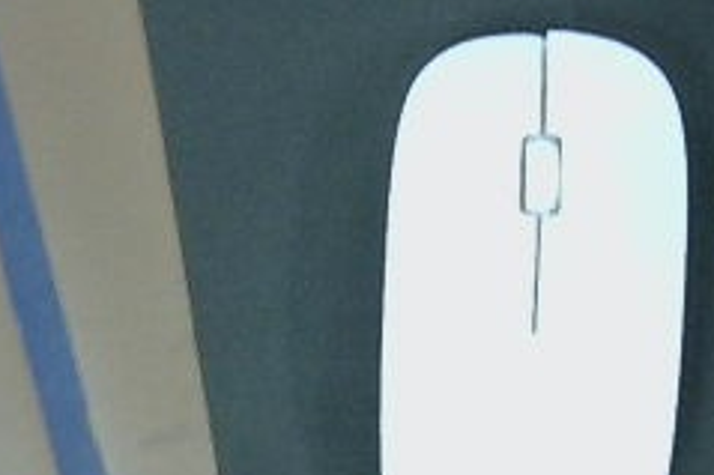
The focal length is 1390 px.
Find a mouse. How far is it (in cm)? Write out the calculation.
Location: (539, 165)
Opposite edges: (383, 307), (682, 319)
Span in the image = √((682 − 383)² + (319 − 307)²) = 299 px
Actual span ≈ 5.9 cm
Depth = focal length × actual span ÷ span in the image = 1390 × 5.9 ÷ 299 = 27.4 cm
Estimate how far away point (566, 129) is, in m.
0.266
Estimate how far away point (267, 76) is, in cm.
28.0
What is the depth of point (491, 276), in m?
0.270
